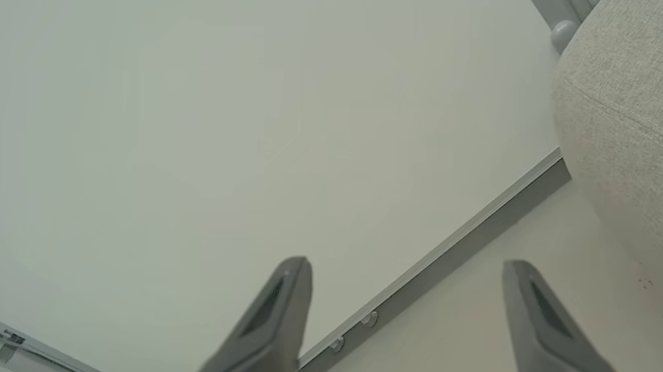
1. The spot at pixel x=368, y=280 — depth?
87.3 centimetres.
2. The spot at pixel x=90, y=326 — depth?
90.9 centimetres.
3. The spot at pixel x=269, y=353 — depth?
8.3 centimetres.
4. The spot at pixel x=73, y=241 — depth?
83.1 centimetres.
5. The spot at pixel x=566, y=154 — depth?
45.2 centimetres.
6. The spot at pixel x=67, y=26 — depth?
68.9 centimetres.
